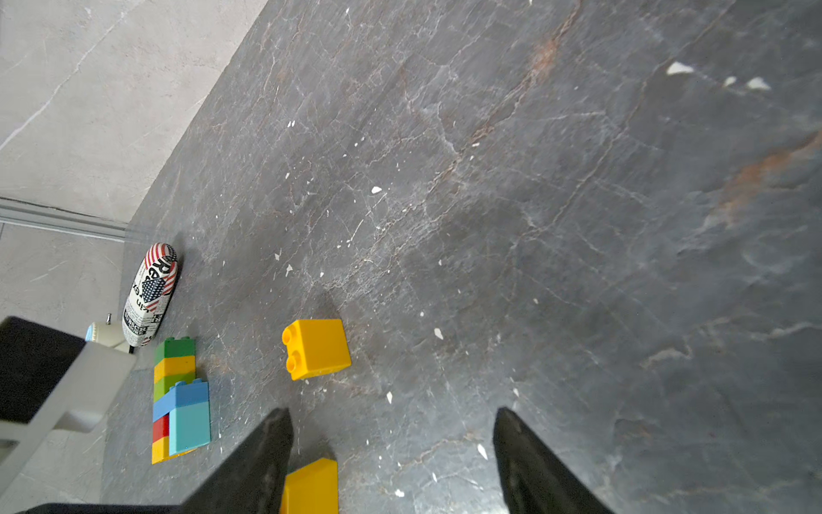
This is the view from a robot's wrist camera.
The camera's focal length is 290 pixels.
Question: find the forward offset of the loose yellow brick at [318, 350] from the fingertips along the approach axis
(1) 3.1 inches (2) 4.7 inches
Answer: 1

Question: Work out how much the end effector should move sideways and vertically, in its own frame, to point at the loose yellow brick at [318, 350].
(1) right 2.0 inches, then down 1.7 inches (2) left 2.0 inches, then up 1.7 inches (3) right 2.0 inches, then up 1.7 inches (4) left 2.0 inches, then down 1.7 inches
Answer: 4

